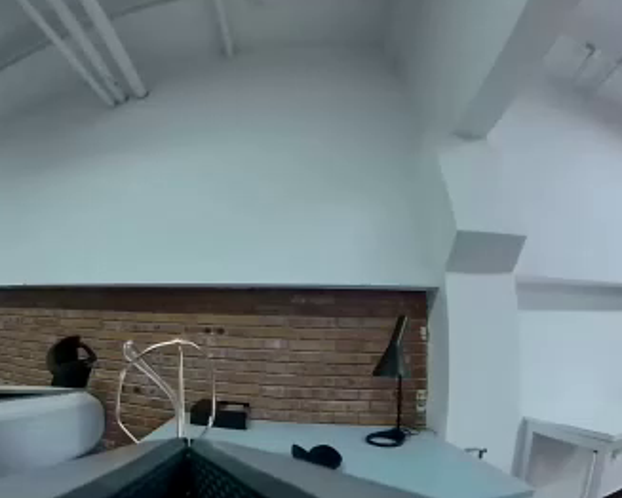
The distance between the camera and pixel x=305, y=50 comes out to 1.92 m.
The camera is separated from pixel x=193, y=215 by 1.42 m.
Along the camera's viewing axis, pixel x=200, y=286 is 1.32 m out.
The estimated depth of pixel x=278, y=181 from the camera is 1.53 m.
Pixel x=90, y=67 has a depth from the camera of 1.47 m.
